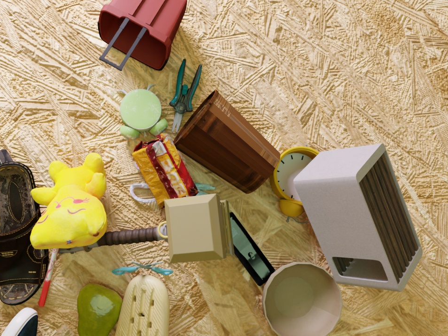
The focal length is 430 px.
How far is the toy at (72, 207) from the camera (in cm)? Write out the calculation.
Edges: (90, 153), (89, 244)
Physical span ≈ 16.1 cm
Span in the image = sqrt((90 - 89)^2 + (244 - 153)^2) = 91 px
Depth = focal length * physical span / span in the image = 430 * 16.1 / 91 = 76.1 cm
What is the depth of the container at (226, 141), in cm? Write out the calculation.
Edges: (192, 114), (262, 183)
Physical span ≈ 18.5 cm
Span in the image = sqrt((262 - 192)^2 + (183 - 114)^2) = 98 px
Depth = focal length * physical span / span in the image = 430 * 18.5 / 98 = 81.2 cm
